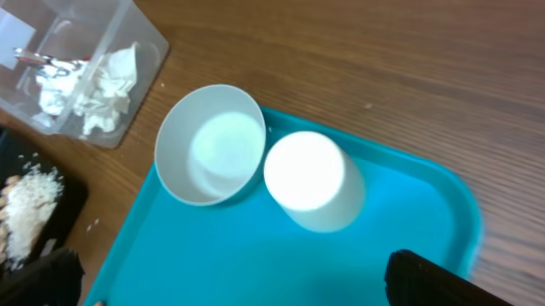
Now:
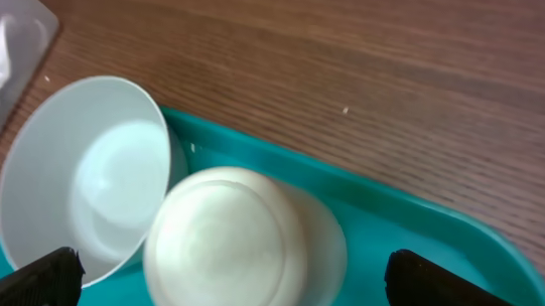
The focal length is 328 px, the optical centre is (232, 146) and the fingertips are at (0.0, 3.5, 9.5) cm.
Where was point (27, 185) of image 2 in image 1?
[167, 151]
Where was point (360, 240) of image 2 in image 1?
[375, 183]
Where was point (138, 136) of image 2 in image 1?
[234, 122]
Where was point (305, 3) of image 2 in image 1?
[344, 36]
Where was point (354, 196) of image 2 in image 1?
[372, 156]
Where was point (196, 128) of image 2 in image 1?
[274, 116]
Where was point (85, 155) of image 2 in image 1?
[197, 134]
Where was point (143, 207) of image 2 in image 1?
[240, 165]
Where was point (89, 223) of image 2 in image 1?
[201, 176]
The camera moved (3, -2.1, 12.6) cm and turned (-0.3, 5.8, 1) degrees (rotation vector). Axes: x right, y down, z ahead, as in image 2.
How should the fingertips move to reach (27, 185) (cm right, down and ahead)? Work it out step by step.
Same point in image 1: (167, 151)
Lens distortion: small
With the camera's turn undone = (167, 151) rotated by (0.3, -5.8, -1) degrees = (132, 151)
Disparity in x = 132 - 27 = 105 px
Pixels from centre = 132 - 232 = -100 px
Depth = (focal length * move right - pixels from centre * move ahead) / disparity = (328 * 3 - (-100) * 12.6) / 105 = (984 - (-1260)) / 105 = 2244 / 105 = 21.4 cm
Right of the camera ~ -13.6 cm
Down from the camera ~ 2.6 cm
Offset = (right, down, depth) - fingertips = (-13.6, 2.6, 21.4) - (0.0, 3.5, 9.5) = (-13.6, -0.9, 11.9) cm
Between the fingers? no
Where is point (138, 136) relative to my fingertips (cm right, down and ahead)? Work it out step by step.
Same point in image 1: (234, 122)
Lens distortion: small
With the camera's turn undone = (234, 122) rotated by (0.3, -5.8, -1) degrees = (200, 120)
Disparity in x = 200 - 138 = 62 px
Pixels from centre = 200 - 232 = -32 px
Depth = (focal length * move right - pixels from centre * move ahead) / disparity = (328 * 3 - (-32) * 12.6) / 62 = (984 - (-403.2)) / 62 = 1387.2 / 62 = 22.4 cm
Right of the camera = (x - centre x) * depth / focal length = (138 - 232) * 22.4 / 328 = -6.4 cm
Down from the camera = (y - centre y) * depth / focal length = (136 - 146) * 22.4 / 328 = -0.7 cm
Offset = (right, down, depth) - fingertips = (-6.4, -0.7, 22.4) - (0.0, 3.5, 9.5) = (-6.4, -4.2, 12.9) cm
Between the fingers? no
